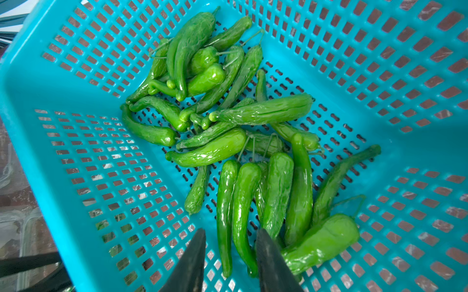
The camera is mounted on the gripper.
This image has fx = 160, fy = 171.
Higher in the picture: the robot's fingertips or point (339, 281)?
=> the robot's fingertips
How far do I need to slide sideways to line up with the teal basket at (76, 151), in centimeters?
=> left: 15.5 cm
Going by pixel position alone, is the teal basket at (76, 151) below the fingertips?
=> no
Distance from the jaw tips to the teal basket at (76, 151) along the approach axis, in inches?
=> approximately 3.1 in
